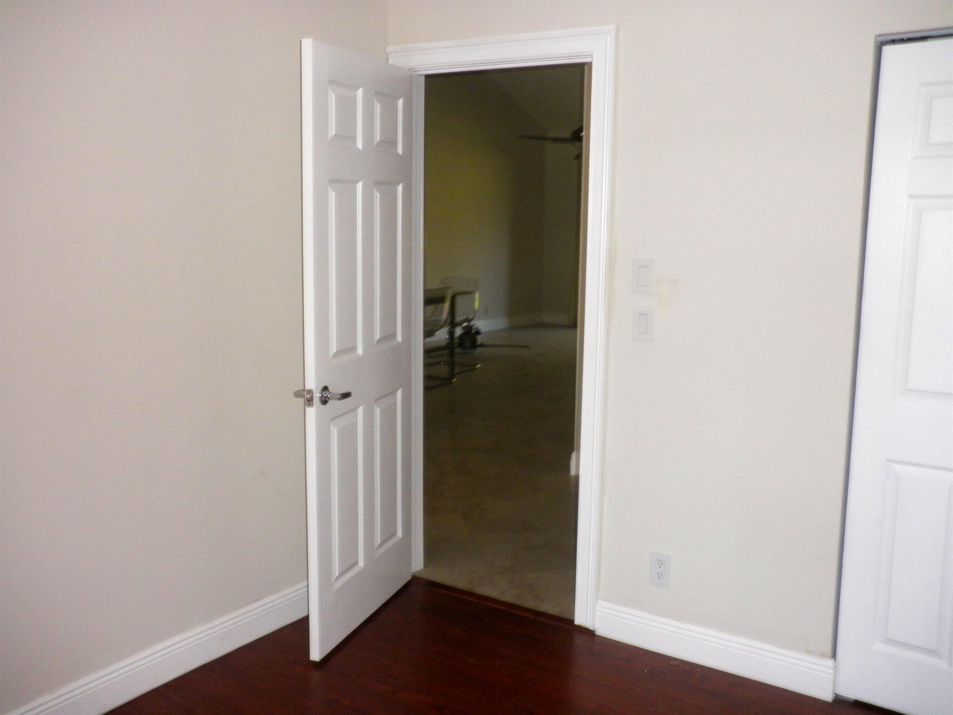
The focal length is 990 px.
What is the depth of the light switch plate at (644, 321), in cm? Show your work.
Endpoints: (643, 306), (642, 341)
Physical size: about 11.9 cm
Size in pixels = sqrt((643 - 642)^2 + (341 - 306)^2) = 35 px
Distance from the camera = focal length * physical size / size in pixels = 990 * 11.9 / 35 = 336.6 cm
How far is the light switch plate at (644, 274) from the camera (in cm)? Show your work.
Endpoints: (643, 258), (642, 294)
Physical size: about 12.1 cm
Size in pixels = sqrt((643 - 642)^2 + (294 - 258)^2) = 36 px
Distance from the camera = focal length * physical size / size in pixels = 990 * 12.1 / 36 = 332.8 cm
